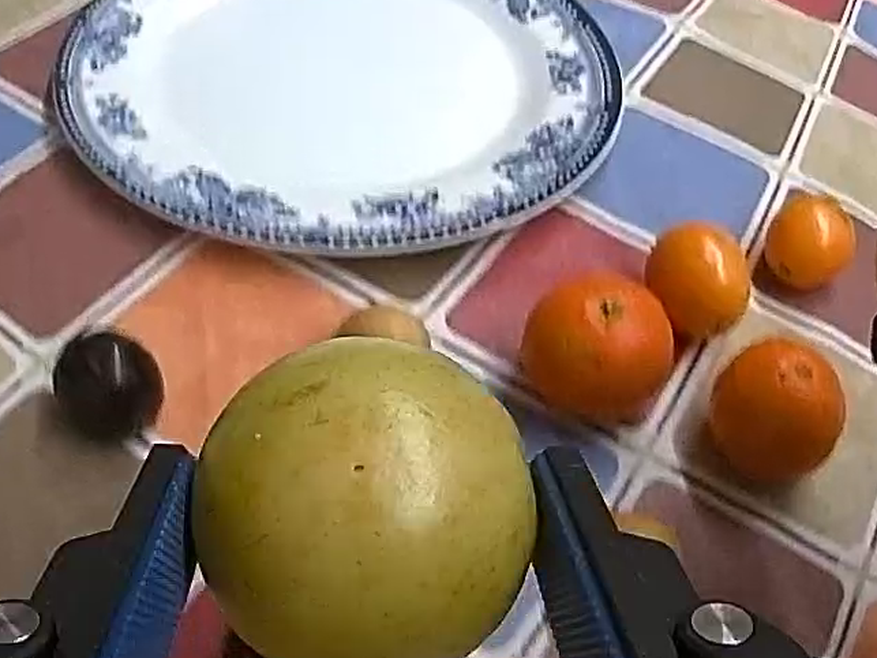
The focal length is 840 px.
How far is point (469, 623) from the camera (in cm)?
9.7
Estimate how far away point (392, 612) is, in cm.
9.2
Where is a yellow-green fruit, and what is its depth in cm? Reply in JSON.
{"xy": [360, 497], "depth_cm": 9.3}
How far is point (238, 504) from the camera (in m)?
0.10
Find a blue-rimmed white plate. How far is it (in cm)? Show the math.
Location: (300, 85)
Edges: (53, 82), (621, 82)
Span in pixels = 621 - 53 = 568 px
Real span ≈ 21.7 cm
Distance = focal length * real span / span in pixels = 840 * 21.7 / 568 = 32.1 cm
